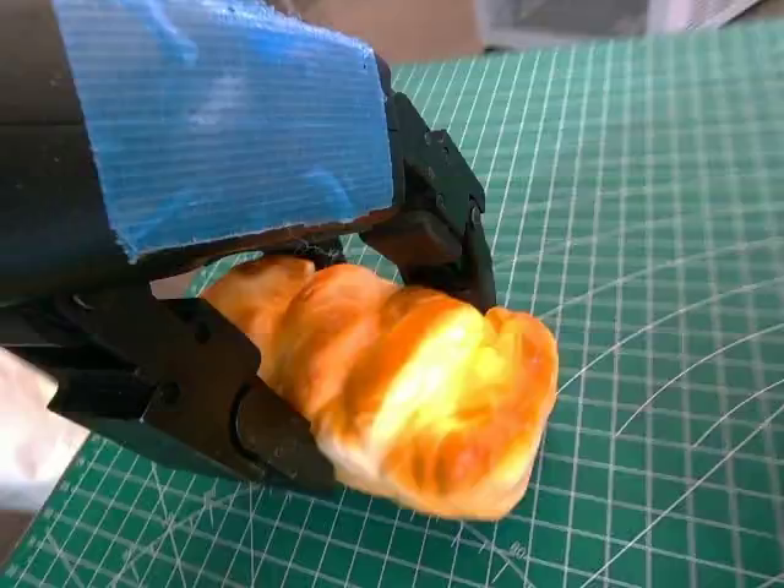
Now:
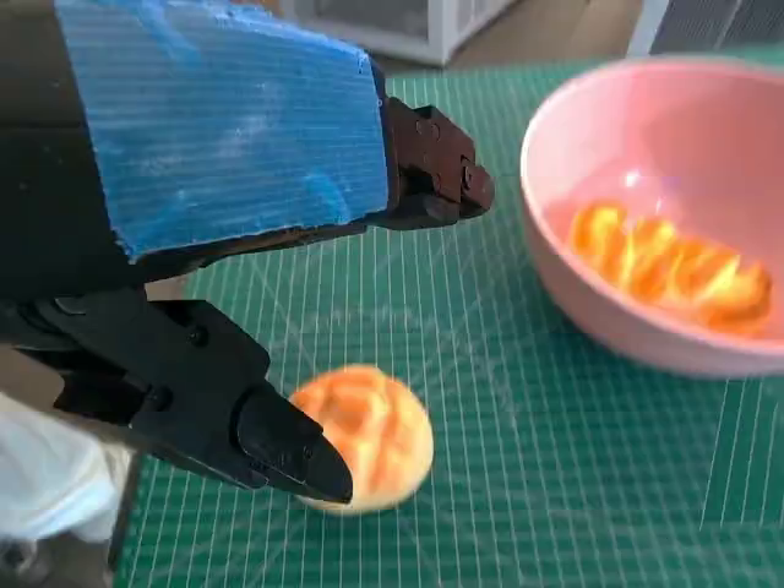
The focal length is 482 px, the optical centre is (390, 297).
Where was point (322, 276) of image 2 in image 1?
hidden
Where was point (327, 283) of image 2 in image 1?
hidden
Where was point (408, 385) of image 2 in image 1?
out of view
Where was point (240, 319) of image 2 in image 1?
hidden
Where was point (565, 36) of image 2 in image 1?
out of view
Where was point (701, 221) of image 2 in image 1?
out of view
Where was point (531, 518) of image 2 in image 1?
out of view
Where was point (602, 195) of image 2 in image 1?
out of view
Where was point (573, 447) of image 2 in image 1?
out of view
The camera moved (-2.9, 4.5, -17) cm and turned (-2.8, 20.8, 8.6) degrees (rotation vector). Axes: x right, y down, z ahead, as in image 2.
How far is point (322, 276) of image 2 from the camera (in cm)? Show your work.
Match in image 1: hidden, so can't triangulate
Depth by eye ≈ 33.3 cm
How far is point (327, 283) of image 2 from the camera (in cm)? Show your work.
Match in image 1: hidden, so can't triangulate
Depth by eye ≈ 33.0 cm
